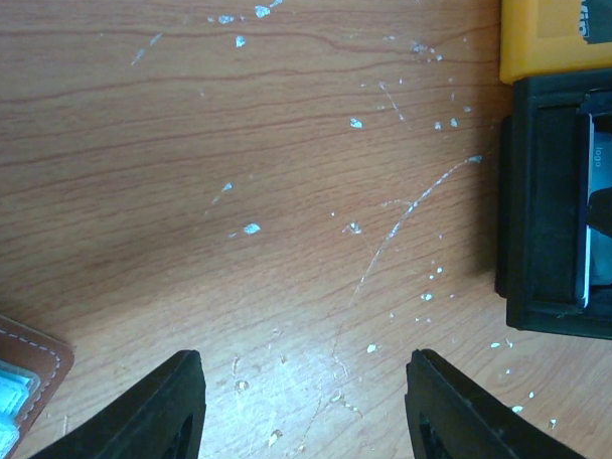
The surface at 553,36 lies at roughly 18.6 cm from the camera.
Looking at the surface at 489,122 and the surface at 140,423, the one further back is the surface at 489,122.
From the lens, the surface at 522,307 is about 19.1 cm away.
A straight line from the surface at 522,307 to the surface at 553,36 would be 12.9 cm long.
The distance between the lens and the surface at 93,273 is 12.4 cm.
